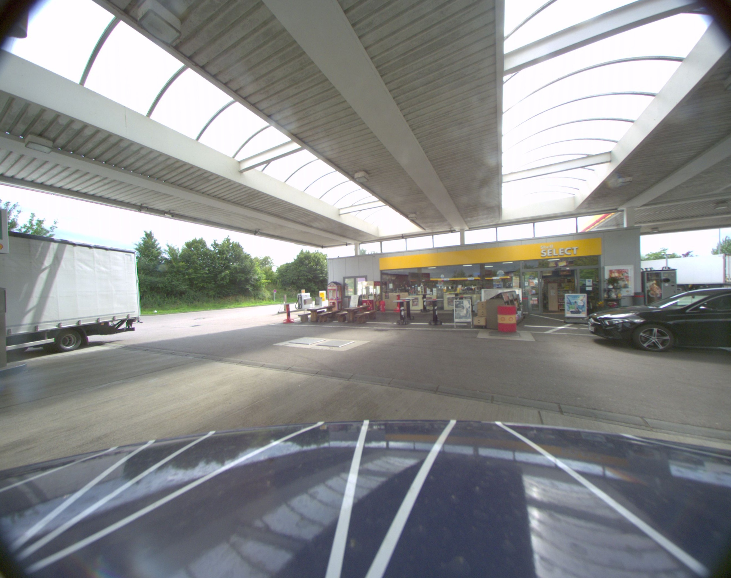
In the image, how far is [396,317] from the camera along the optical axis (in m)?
15.2

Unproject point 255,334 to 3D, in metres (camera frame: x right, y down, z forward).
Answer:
(-5.08, 1.93, 11.72)

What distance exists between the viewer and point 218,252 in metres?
30.8

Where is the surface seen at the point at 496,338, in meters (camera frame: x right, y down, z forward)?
(4.28, 1.54, 8.51)

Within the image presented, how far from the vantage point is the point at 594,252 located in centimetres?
1214

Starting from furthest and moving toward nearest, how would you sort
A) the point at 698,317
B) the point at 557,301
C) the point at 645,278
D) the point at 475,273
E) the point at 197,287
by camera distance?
the point at 197,287, the point at 475,273, the point at 557,301, the point at 645,278, the point at 698,317

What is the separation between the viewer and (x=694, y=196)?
10312 mm

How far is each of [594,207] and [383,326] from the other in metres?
10.8

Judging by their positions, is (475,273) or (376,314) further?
(475,273)

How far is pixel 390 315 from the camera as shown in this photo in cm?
1594

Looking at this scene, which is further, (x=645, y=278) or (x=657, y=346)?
(x=645, y=278)

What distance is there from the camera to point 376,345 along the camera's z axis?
8.10 metres

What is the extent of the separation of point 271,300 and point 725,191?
37.1 metres

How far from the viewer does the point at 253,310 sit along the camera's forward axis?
2607 cm

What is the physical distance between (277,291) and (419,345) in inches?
1201

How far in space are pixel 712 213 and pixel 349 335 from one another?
63.4 ft

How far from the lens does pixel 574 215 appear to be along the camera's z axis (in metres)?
12.8

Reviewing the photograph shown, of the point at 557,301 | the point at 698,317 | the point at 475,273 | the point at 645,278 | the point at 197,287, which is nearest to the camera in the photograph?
the point at 698,317

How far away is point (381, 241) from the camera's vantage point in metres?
17.8

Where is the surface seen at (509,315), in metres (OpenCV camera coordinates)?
(4.77, 0.79, 8.58)

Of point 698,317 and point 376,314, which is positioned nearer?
point 698,317

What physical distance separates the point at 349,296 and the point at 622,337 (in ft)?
47.4

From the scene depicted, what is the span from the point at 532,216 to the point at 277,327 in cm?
1437
